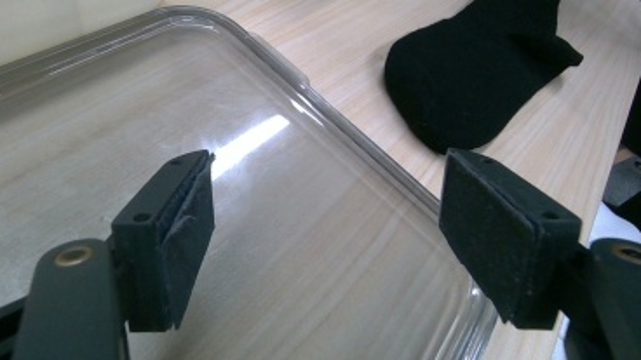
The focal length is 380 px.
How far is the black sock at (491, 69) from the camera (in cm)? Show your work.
Physical size ~ 7.8 cm
Endpoints: (448, 19), (522, 105)
Apparent size = sqrt((522 - 448)**2 + (105 - 19)**2) = 113 px
Depth = focal length * physical size / apparent size = 380 * 7.8 / 113 = 26.2 cm
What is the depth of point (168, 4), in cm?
20.1
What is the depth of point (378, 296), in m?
0.148
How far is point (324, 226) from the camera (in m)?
0.158
